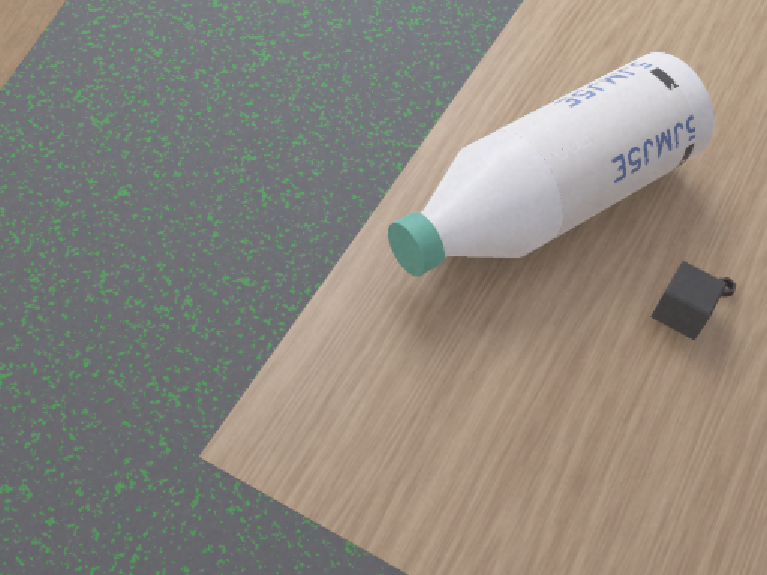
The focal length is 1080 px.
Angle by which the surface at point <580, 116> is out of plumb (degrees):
83
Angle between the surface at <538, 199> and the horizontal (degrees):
45
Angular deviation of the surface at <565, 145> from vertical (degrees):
77
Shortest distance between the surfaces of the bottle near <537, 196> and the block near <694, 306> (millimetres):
47
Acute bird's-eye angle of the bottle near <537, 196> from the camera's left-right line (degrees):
36
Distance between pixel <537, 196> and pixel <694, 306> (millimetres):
99
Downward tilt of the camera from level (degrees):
56
